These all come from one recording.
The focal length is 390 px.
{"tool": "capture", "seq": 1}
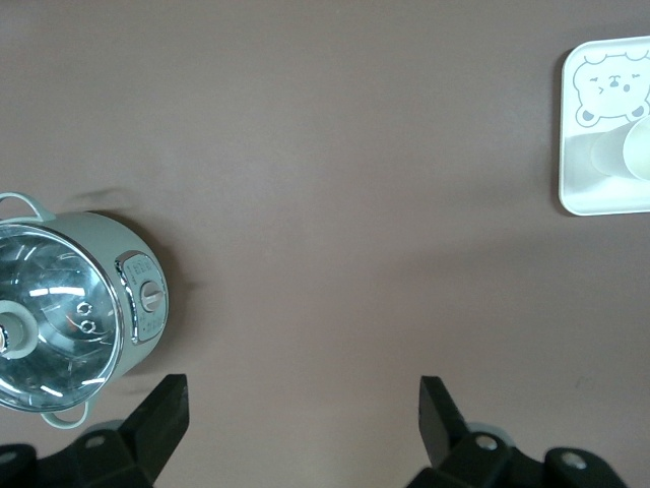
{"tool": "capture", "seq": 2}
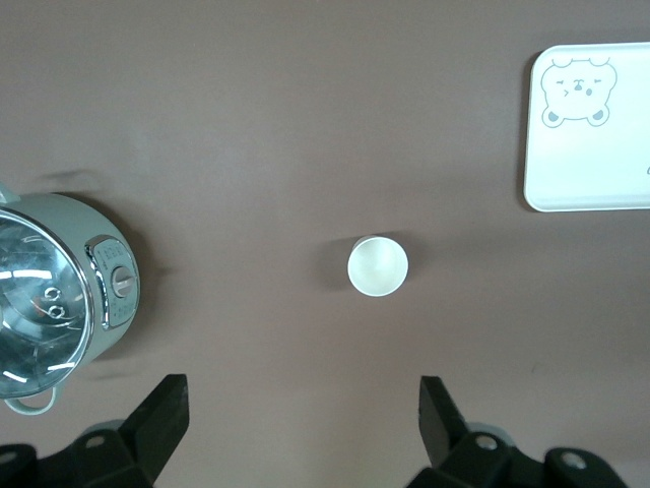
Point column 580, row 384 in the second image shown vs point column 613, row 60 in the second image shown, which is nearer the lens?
Point column 613, row 60 in the second image shown

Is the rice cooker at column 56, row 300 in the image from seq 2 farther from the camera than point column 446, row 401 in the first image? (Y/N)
Y

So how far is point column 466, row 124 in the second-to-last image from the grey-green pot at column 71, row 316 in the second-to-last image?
60.0 cm

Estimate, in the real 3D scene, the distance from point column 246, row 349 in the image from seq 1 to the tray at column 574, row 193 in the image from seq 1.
52.1 cm

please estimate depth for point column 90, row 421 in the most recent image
64.1 cm

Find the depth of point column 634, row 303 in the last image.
59.8 cm

